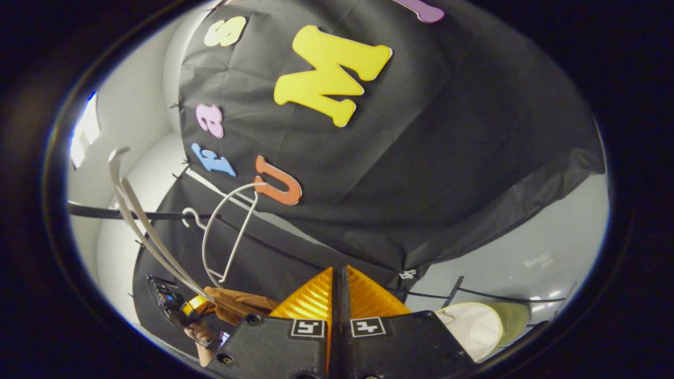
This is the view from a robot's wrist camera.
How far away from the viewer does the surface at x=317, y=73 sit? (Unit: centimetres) 44.4 cm.
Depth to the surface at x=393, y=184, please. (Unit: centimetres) 71.9 cm.
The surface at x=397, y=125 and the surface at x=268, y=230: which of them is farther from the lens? The surface at x=268, y=230.
